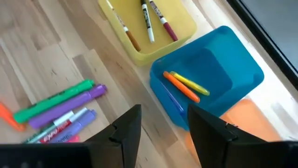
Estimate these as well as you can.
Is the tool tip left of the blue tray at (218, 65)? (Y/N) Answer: Y
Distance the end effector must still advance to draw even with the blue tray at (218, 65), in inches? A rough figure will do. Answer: about 9 in
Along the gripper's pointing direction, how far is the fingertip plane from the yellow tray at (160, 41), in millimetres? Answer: about 238 mm
